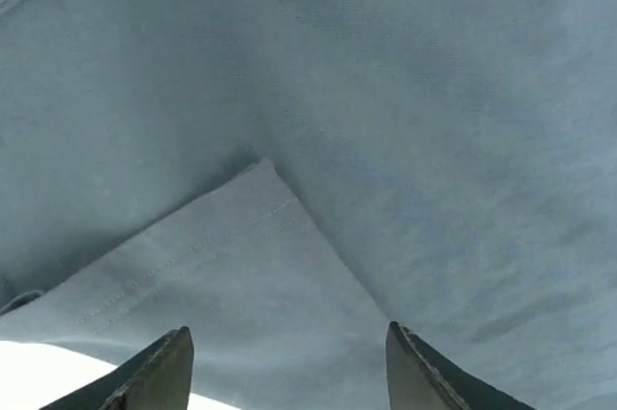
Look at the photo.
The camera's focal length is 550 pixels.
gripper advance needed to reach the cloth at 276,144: 7 cm
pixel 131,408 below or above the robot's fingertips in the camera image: below
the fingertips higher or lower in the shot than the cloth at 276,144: lower
